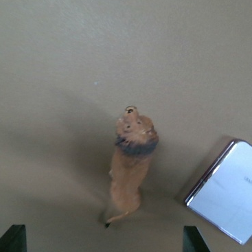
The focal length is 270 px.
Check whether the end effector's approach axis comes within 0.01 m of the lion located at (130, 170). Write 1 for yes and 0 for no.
0
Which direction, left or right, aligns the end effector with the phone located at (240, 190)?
right
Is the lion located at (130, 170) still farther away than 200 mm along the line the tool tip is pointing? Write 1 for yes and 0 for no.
0
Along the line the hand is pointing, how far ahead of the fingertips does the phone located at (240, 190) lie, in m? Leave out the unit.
0.116
